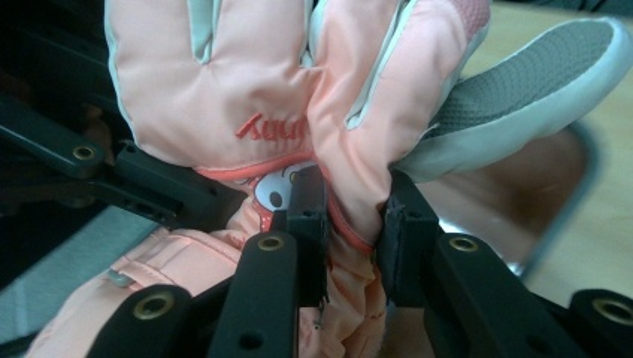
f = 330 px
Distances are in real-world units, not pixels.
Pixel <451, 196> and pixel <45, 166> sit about 0.247 metres from each other.
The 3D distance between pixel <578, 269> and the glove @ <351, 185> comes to 0.206 metres.
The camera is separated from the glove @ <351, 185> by 0.086 metres.
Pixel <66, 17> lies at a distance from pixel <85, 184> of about 0.075 metres.
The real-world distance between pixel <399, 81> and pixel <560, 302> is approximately 0.206 metres.
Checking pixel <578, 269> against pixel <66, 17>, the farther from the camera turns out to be pixel <578, 269>.
